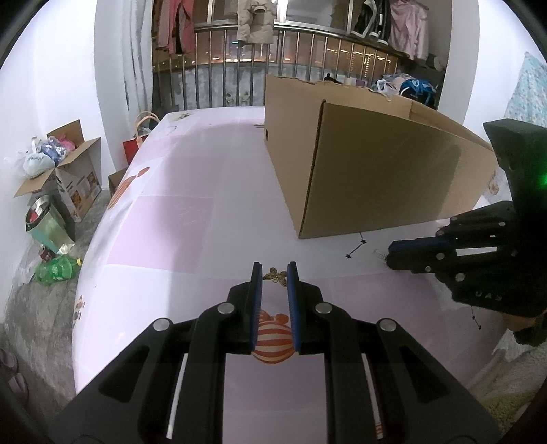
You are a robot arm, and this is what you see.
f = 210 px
Pixel column 145, row 283 — depth?
=> Approximately 136 mm.
Locate a large open cardboard box and estimate the distance from the camera (millimeters). Don't guess: give "n/a" if it isn't shown.
=> column 376, row 164, 135 mm
Locate a pink tablecloth with one point. Don't guess: give "n/a" if it isn't shown.
=> column 163, row 225
How far back from the lens is pixel column 298, row 66?
=> Roughly 1822 mm.
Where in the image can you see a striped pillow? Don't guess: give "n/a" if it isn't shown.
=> n/a
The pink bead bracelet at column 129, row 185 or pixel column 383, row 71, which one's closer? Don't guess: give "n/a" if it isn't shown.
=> n/a
